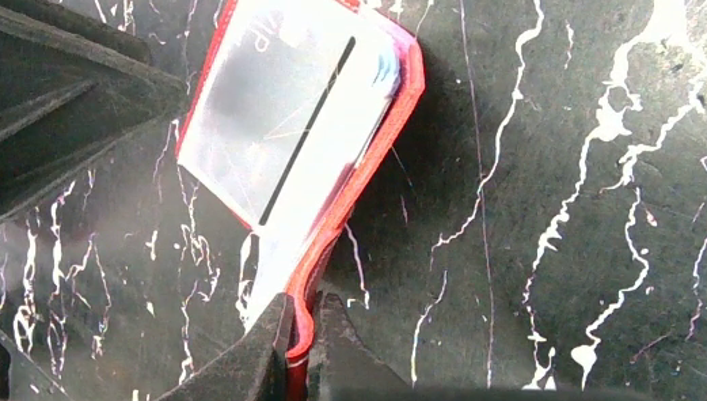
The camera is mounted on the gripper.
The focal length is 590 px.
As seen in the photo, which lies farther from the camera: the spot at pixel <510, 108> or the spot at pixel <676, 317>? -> the spot at pixel <510, 108>
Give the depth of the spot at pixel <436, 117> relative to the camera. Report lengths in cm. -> approx. 20.3 cm
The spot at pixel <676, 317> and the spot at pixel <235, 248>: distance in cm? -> approx. 17.6 cm
